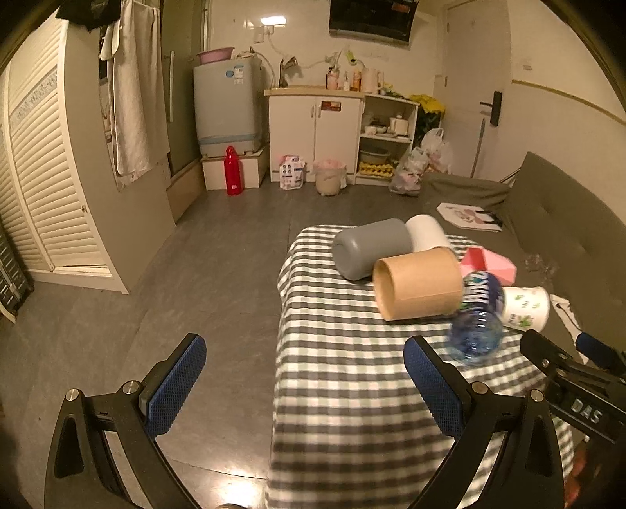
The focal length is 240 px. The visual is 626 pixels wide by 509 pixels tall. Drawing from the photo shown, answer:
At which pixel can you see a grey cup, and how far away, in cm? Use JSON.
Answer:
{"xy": [370, 246], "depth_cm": 29.4}

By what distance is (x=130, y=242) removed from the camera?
944mm

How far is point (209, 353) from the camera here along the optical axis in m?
0.760

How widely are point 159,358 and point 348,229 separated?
80.6cm

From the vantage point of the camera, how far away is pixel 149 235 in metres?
1.110

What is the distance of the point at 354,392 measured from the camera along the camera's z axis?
0.683 feet

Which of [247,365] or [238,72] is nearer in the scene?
[247,365]

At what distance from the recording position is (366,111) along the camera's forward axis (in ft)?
5.530

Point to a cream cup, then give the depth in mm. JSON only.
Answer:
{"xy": [424, 232], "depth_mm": 323}

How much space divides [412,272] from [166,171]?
1549mm

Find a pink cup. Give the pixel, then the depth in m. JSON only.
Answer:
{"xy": [488, 266], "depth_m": 0.273}

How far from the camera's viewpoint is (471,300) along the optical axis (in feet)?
0.740

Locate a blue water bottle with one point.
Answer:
[477,325]

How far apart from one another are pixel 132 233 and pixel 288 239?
0.834 metres

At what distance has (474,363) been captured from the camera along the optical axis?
219mm

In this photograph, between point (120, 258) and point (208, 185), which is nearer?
point (120, 258)

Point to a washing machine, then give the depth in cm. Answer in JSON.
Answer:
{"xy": [227, 109], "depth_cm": 142.3}

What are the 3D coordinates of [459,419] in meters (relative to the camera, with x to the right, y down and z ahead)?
(0.052, 0.051, 0.056)

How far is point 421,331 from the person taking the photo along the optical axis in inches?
10.37

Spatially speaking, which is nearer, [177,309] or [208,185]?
[177,309]

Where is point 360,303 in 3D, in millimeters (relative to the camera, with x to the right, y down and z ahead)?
(72, 45, 299)

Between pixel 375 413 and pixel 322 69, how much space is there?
2.353m

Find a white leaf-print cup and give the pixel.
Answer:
(524, 307)
